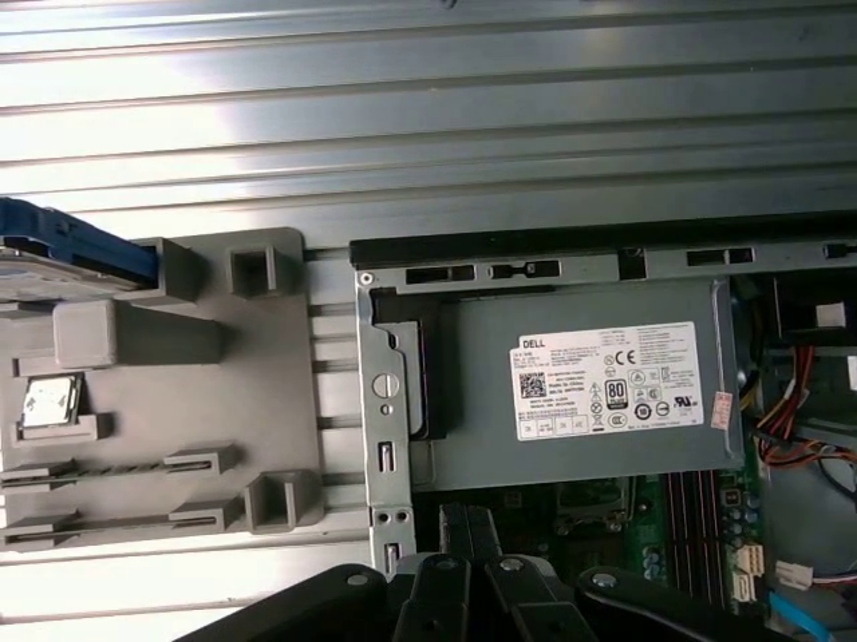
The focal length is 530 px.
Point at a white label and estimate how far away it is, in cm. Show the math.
Location: (589, 388)
Edges: (513, 389), (698, 373)
Apparent size = √((698 - 513)² + (389 - 373)²) = 186 px
Actual size ≈ 7.7 cm
Distance = focal length × actual size / apparent size = 530 × 7.7 / 186 = 21.9 cm
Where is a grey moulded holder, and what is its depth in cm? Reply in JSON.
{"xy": [256, 388], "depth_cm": 36.5}
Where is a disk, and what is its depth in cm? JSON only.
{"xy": [67, 256], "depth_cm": 25.0}
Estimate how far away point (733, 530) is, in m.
0.34
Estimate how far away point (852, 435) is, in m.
0.29
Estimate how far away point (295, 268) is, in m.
0.37
